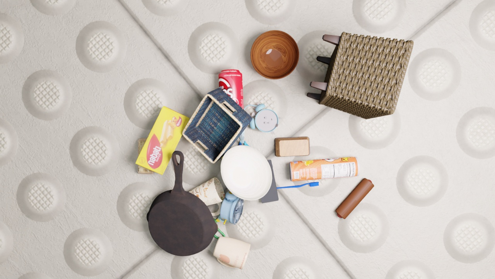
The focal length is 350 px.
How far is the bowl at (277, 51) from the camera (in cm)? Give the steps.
Endpoints: (250, 54), (299, 54)
Real size ≈ 15.2 cm
Apparent size = 299 − 250 = 49 px
Distance from the camera = focal length × real size / apparent size = 350 × 15.2 / 49 = 108.6 cm
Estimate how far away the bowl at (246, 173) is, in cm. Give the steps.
Endpoints: (246, 145), (246, 200)
Real size ≈ 16.9 cm
Apparent size = 200 − 145 = 55 px
Distance from the camera = focal length × real size / apparent size = 350 × 16.9 / 55 = 107.5 cm
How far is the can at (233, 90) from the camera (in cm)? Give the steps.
Endpoints: (238, 70), (240, 106)
Real size ≈ 11.4 cm
Apparent size = √((240 − 238)² + (106 − 70)²) = 36 px
Distance from the camera = focal length × real size / apparent size = 350 × 11.4 / 36 = 110.8 cm
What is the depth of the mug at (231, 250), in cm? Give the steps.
Endpoints: (214, 247), (247, 258)
Real size ≈ 11.0 cm
Apparent size = √((247 − 214)² + (258 − 247)²) = 35 px
Distance from the camera = focal length × real size / apparent size = 350 × 11.0 / 35 = 110.0 cm
